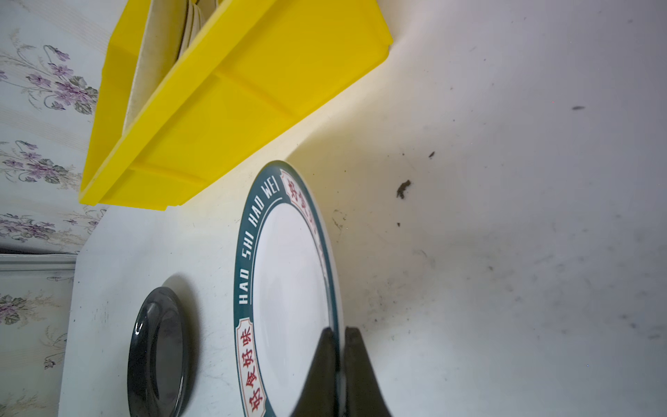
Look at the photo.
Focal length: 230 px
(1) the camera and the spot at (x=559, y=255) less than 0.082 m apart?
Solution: no
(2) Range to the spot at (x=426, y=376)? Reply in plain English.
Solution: About 0.127 m.
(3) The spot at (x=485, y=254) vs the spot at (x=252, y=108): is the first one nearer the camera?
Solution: yes
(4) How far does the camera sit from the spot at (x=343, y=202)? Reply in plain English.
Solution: The camera is 0.177 m from the spot at (x=343, y=202).
